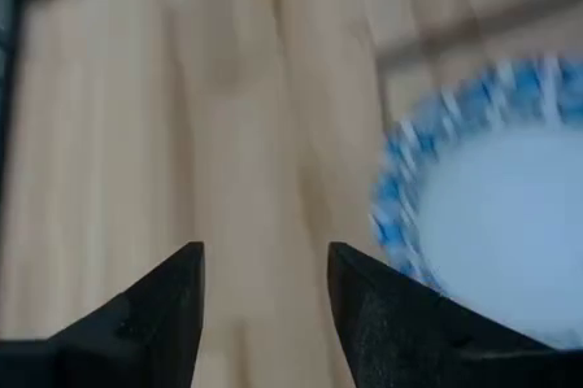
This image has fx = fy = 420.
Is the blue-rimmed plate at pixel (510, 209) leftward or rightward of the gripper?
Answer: right
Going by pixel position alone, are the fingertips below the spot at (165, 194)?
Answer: yes
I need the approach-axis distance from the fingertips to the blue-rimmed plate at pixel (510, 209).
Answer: 15.0 centimeters
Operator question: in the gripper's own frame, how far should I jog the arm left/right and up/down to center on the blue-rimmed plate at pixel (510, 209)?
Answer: 16.5 centimeters to the right, then 4.5 centimeters down
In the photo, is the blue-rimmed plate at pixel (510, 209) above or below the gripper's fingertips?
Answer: above
